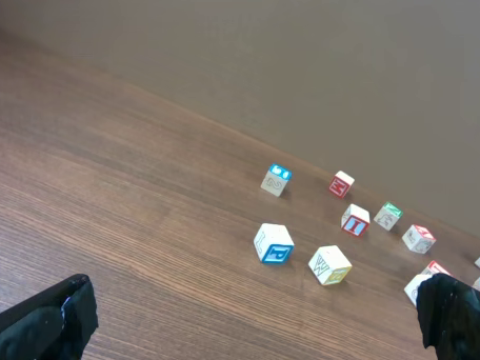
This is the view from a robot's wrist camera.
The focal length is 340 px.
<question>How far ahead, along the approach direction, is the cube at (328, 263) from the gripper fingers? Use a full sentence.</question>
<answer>In the pointing direction, the distance still to close between the jaws and the cube at (328, 263) is 8.5 in.</answer>
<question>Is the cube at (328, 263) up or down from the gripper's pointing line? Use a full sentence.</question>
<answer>In the tool frame, pointing straight at the cube at (328, 263) requires the gripper to move down.</answer>
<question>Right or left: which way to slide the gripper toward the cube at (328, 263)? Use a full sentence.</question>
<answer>With the gripper as reference, the cube at (328, 263) sits to the right.</answer>
